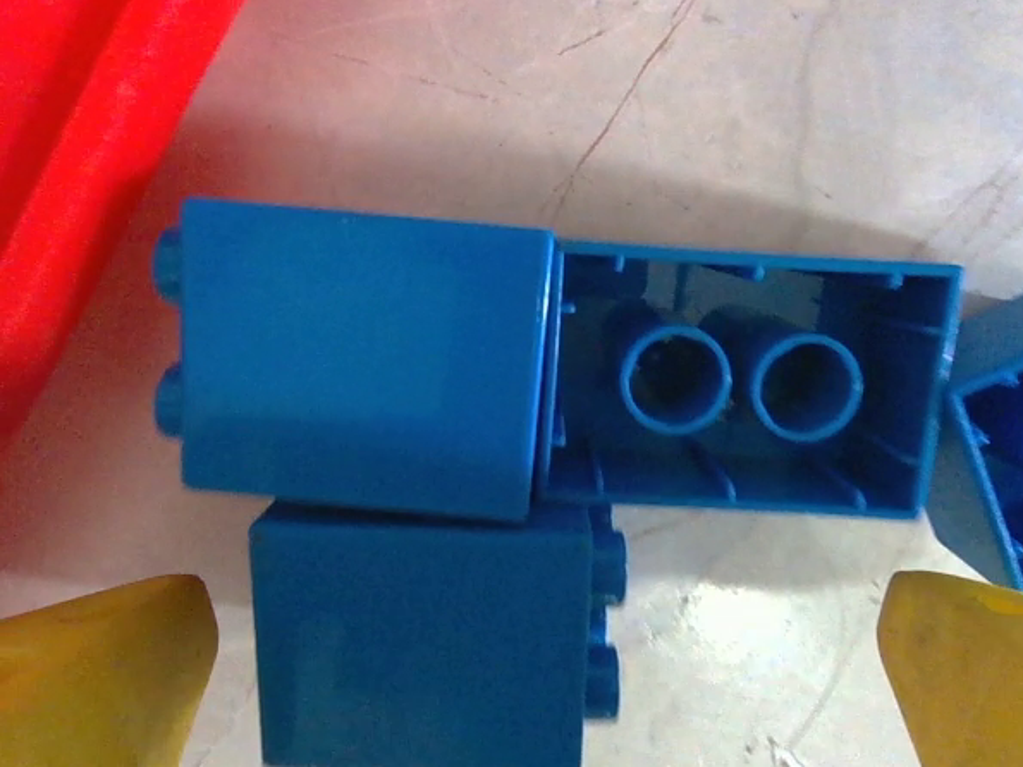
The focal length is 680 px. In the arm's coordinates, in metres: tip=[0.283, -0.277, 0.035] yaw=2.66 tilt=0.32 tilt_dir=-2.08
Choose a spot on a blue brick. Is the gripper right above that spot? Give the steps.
Blue brick: at (422, 642)
Spot straight below the gripper: (546, 612)
Gap right in the image ≈ -0.015 m
Gap up in the image ≈ 0.005 m (measured in the arm's xy plane; from this camera angle, the point appears below the landing spot)
Image right, in the arm's axes = (cos(yaw), sin(yaw)) = (cos(2.66), sin(2.66)) = (-0.886, 0.463)
Image up, in the arm's axes = (-sin(yaw), cos(yaw)) = (-0.463, -0.886)
Move = gap right × image right + gap up × image up = -0.015 × (-0.886, 0.463) + 0.005 × (-0.463, -0.886) = (0.011, -0.011) m
New position = tip + move = (0.283, -0.277) + (0.011, -0.011) = (0.294, -0.288) m
Distance to move = √(0.011² + (-0.011)²) = 0.016 m
Lined up (within 0.02 m)? 0.016 < 0.02, so yes
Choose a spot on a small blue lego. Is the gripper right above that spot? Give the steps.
Small blue lego: at (1015, 501)
Spot straight below the gripper: (546, 612)
Gap right in the image ≈ 0.065 m
Gap up in the image ≈ 0.015 m
Image right, in the arm's axes = (cos(yaw), sin(yaw)) = (cos(2.66), sin(2.66)) = (-0.886, 0.463)
Image up, in the arm's axes = (-sin(yaw), cos(yaw)) = (-0.463, -0.886)
Move = gap right × image right + gap up × image up = 0.065 × (-0.886, 0.463) + 0.015 × (-0.463, -0.886) = (-0.065, 0.017) m
New position = tip + move = (0.283, -0.277) + (-0.065, 0.017) = (0.218, -0.260) m
Distance to move = √((-0.065)² + 0.017²) = 0.067 m
Lined up (within 0.02 m)? 0.067 ≥ 0.02, so no
